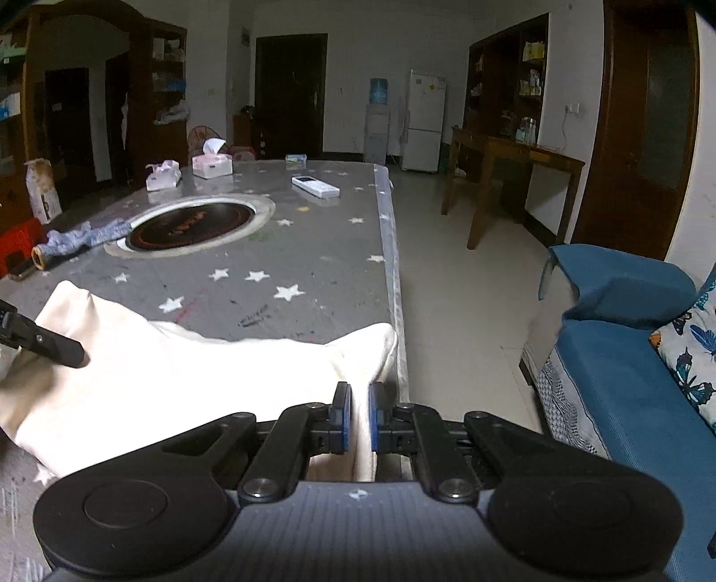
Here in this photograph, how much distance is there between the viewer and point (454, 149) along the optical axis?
2422 mm

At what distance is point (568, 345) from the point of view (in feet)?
2.659

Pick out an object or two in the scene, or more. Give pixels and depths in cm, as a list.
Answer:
- white remote (316,186): 64.7 cm

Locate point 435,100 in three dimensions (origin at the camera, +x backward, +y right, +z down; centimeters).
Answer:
(-369.6, 102.4, -276.6)

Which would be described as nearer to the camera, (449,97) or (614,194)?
(614,194)

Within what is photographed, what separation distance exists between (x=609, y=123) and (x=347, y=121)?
3.712m

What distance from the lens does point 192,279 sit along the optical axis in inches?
13.77

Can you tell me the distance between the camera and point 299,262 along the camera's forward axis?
39.2cm

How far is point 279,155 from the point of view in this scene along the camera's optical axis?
4.489 meters

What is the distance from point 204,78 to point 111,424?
181.11 inches

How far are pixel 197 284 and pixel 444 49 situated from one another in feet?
16.705

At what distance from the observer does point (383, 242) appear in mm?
459

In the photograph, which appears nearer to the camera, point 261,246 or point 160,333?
point 160,333

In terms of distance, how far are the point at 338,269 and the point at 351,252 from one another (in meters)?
0.050

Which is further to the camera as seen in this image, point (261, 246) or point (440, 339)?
point (440, 339)

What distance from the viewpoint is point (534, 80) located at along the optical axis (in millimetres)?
2319

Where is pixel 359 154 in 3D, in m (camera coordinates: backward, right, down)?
(-4.560, 0.018, -2.306)

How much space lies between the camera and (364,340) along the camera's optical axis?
17.7 cm
